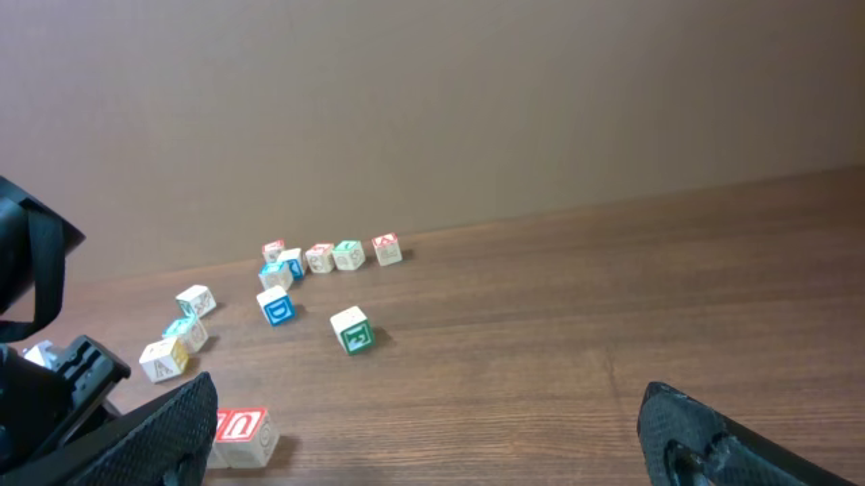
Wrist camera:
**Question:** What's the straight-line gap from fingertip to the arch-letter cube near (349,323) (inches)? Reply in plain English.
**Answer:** The gap between the jaw tips and the arch-letter cube near (349,323) is about 13.1 in.

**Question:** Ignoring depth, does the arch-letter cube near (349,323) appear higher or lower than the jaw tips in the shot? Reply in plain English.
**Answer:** The arch-letter cube near (349,323) is higher in the shot.

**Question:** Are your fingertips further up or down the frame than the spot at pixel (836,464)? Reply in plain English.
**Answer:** In the frame, the fingertips appear further up.

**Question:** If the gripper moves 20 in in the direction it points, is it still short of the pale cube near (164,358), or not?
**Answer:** no

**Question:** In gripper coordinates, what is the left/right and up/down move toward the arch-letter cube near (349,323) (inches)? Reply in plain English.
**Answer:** The sideways and vertical offset from the gripper's axis to the arch-letter cube near (349,323) is 3.0 in to the left and 6.8 in down.

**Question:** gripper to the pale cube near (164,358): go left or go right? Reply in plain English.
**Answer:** From the hand's current position, the pale cube near (164,358) is to the left.

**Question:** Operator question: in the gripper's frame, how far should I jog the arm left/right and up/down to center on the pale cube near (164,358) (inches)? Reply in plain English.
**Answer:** The sideways and vertical offset from the gripper's axis to the pale cube near (164,358) is 10.5 in to the left and 8.5 in down.

